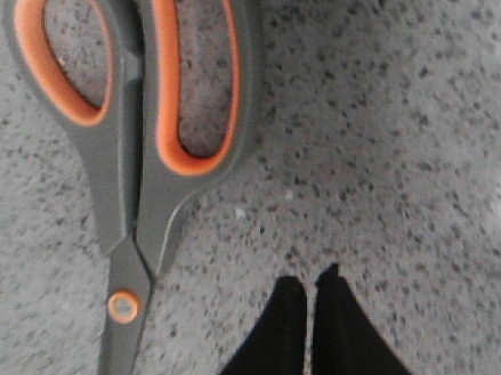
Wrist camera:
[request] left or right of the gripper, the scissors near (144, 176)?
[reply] left
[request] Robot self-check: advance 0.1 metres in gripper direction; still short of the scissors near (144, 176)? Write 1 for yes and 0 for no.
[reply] 0
